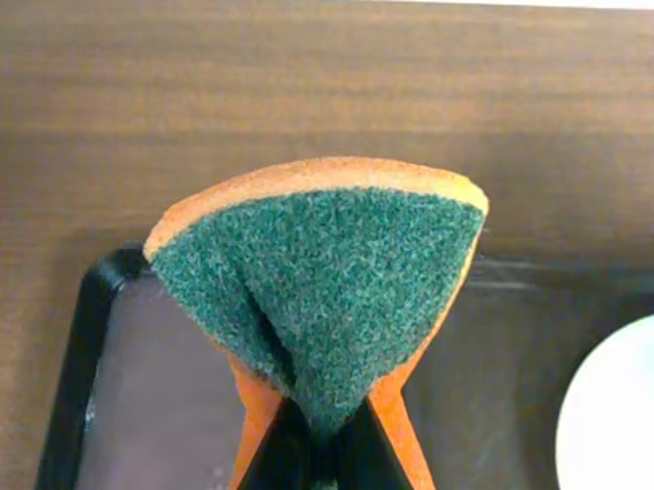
Can you tell me which is farther away, the smaller black-rimmed tray at (73,407) or the folded green-and-orange sponge at (328,288)?
Options: the smaller black-rimmed tray | the folded green-and-orange sponge
the smaller black-rimmed tray
Need depth of point (137,413) from the camera.
Options: 61.1 cm | 31.4 cm
31.4 cm
Find the difference in distance from the camera, point (619,230) versus point (127,360).
Options: 7.0 cm | 4.5 cm
7.0 cm
distance camera point (577,158)
Options: 64.2 cm | 42.1 cm
42.1 cm
Between point (137,413) and the folded green-and-orange sponge at (328,288), how far is it?
Options: 57.6 cm | 27.0 cm
27.0 cm
